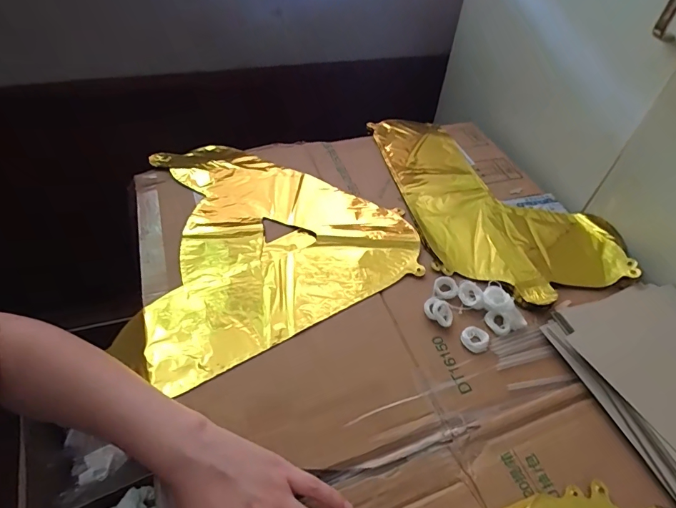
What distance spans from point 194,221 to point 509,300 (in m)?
0.390

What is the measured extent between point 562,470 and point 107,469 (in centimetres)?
80.8

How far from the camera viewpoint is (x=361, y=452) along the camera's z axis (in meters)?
0.354

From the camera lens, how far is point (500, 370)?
16.22 inches

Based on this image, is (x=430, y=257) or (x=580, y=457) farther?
(x=430, y=257)

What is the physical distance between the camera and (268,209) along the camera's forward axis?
0.545 metres

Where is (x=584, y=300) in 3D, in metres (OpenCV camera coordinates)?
(0.291, 0.054, 0.480)

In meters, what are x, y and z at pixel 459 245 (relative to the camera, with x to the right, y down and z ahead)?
(0.158, -0.011, 0.528)

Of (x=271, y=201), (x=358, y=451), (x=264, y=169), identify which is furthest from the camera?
(x=264, y=169)

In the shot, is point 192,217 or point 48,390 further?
point 192,217

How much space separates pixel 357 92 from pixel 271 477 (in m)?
0.925

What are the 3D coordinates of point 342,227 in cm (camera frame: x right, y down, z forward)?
(0.6, -3.4, 52.7)

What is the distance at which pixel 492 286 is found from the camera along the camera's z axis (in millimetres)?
472

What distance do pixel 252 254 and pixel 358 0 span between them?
71.8 cm

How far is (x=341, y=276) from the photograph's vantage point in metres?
0.476

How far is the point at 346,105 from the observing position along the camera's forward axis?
103.9 centimetres

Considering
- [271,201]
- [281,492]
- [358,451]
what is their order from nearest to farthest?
[281,492]
[358,451]
[271,201]

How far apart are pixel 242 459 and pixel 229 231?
284 mm

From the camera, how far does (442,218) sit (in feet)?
1.843

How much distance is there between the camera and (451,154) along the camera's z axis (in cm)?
68.2

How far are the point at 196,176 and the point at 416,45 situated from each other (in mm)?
874

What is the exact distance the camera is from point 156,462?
0.300 meters

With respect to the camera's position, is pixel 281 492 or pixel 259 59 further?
pixel 259 59
